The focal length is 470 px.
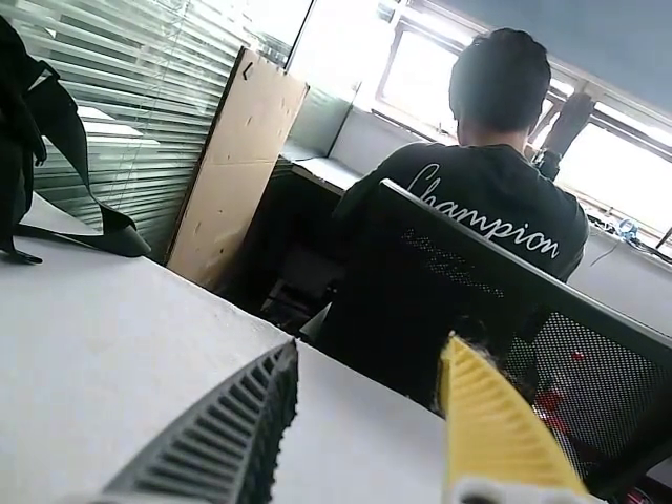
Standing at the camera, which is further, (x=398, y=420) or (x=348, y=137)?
(x=348, y=137)

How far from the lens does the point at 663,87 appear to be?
7.225 feet

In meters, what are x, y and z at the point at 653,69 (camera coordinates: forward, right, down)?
(2.195, 1.468, -0.850)

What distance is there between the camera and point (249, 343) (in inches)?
18.85

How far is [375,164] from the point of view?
90.68 inches

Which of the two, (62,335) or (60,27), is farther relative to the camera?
(60,27)

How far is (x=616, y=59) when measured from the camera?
2219 mm

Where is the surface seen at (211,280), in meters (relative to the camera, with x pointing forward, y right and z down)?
(1.507, -0.402, 0.090)

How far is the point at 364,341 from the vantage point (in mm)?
632

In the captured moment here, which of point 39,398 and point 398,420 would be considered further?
point 398,420

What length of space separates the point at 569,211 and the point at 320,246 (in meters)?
1.273

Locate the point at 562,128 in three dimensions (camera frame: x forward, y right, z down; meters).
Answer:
(2.430, 1.147, -0.634)

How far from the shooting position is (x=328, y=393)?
1.508ft

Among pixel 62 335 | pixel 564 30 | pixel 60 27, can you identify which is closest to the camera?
pixel 62 335

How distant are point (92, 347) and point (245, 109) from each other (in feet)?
2.842

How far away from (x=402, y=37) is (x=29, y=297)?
2.416 m

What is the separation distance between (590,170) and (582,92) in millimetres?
408

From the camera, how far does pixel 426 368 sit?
23.42 inches

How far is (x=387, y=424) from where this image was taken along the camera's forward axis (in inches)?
17.91

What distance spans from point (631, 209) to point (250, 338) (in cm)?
263.0

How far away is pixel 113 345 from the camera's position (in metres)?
0.391

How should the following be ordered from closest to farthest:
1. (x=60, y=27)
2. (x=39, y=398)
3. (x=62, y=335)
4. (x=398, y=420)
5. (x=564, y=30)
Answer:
1. (x=39, y=398)
2. (x=62, y=335)
3. (x=398, y=420)
4. (x=60, y=27)
5. (x=564, y=30)

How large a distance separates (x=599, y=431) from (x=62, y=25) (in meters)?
0.844
